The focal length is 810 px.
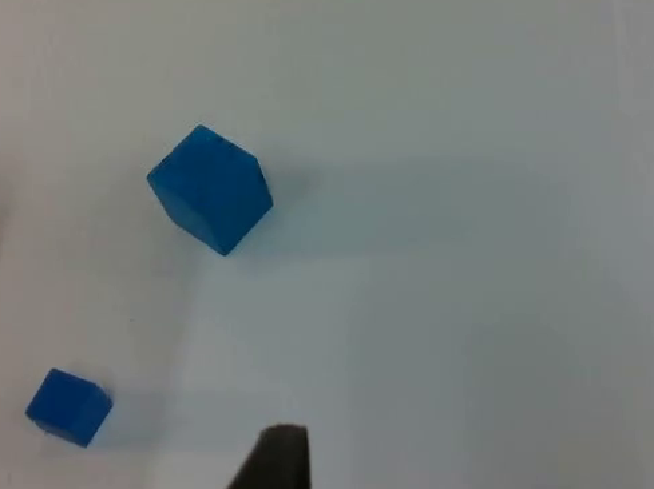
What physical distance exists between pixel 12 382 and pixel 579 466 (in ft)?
1.060

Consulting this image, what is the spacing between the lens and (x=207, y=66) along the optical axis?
599 mm

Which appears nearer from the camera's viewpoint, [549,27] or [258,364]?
[258,364]

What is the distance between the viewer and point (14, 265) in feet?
1.738

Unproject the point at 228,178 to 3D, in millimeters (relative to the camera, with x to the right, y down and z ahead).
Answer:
(-58, -39, 481)

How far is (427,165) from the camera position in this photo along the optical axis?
20.71 inches

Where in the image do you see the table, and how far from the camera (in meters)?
(557, 358), 0.445 meters

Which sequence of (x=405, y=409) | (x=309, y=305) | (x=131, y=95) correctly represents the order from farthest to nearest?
(x=131, y=95)
(x=309, y=305)
(x=405, y=409)

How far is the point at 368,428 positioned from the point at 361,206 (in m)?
0.146

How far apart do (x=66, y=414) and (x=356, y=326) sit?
166 millimetres

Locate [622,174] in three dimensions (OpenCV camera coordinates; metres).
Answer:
(0.182, -0.043, 0.501)

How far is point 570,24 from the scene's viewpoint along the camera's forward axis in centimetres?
57.2

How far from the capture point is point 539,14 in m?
0.581

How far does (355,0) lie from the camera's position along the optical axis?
0.614 metres

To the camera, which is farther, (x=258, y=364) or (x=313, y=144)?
(x=313, y=144)

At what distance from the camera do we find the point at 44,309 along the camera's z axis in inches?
20.04

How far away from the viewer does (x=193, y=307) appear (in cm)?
49.4
